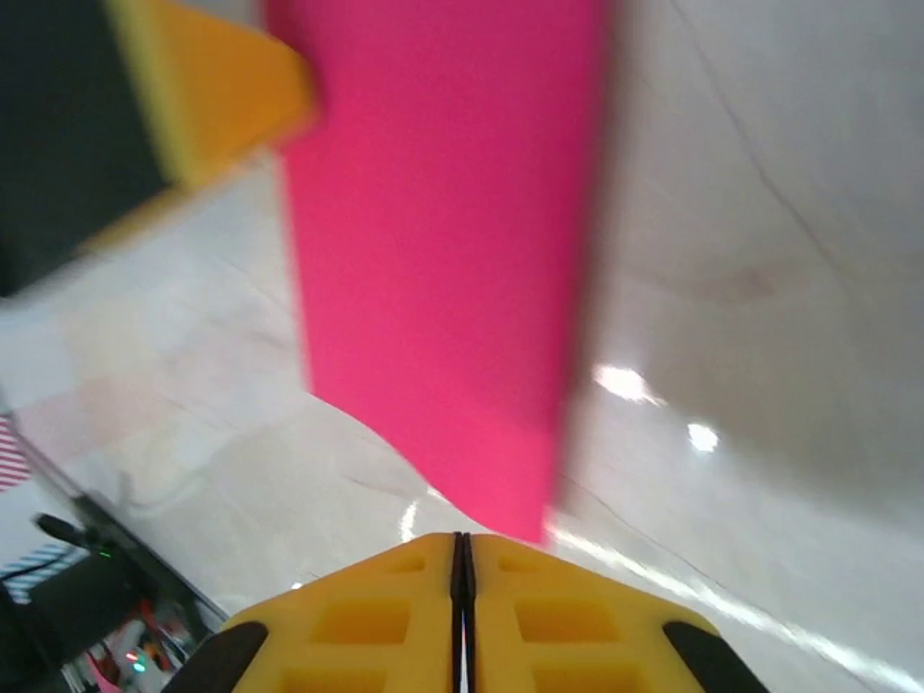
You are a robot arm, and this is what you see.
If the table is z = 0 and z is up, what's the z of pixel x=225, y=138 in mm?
about 28 millimetres
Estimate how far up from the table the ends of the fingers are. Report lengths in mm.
about 39 millimetres
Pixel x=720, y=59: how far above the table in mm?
about 0 millimetres
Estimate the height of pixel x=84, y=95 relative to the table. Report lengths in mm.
about 48 millimetres
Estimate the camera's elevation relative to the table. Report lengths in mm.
about 92 millimetres
